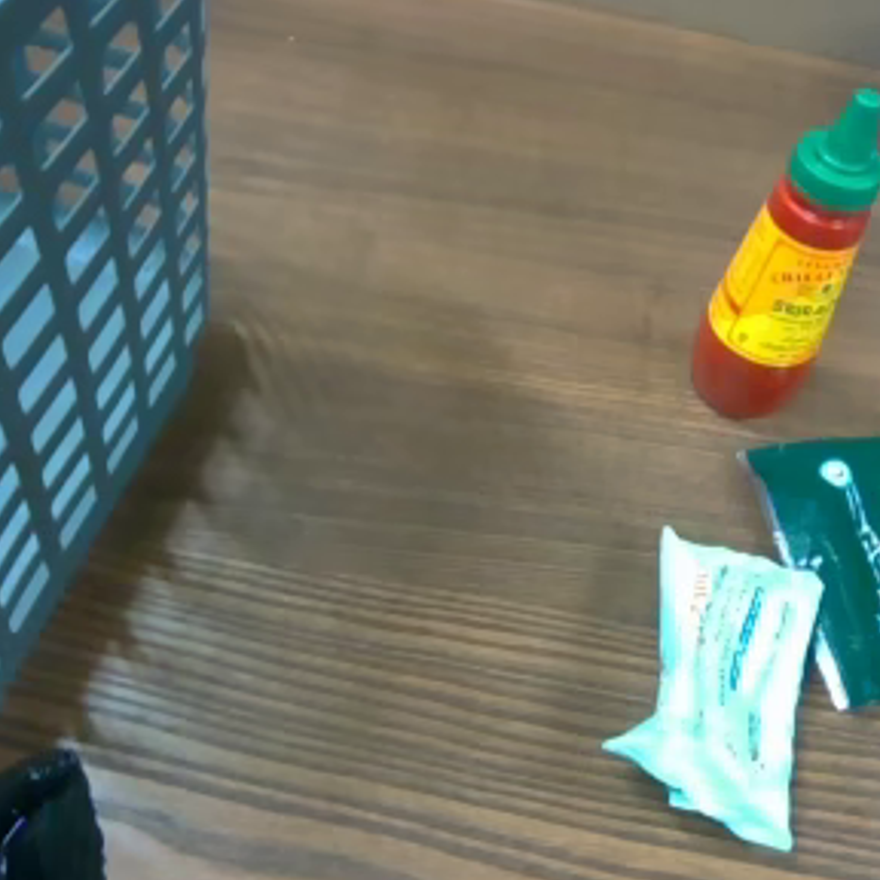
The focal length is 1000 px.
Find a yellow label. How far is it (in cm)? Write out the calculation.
Pixel: (777, 294)
Edges: (728, 271), (831, 317)
Apparent span = √((831 - 728)² + (317 - 271)²) = 113 px
True span ≈ 5.4 cm
Distance = focal length · true span / apparent span = 1000 · 5.4 / 113 = 47.8 cm
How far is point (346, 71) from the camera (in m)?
0.64
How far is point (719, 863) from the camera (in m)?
0.39
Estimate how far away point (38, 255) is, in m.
0.28
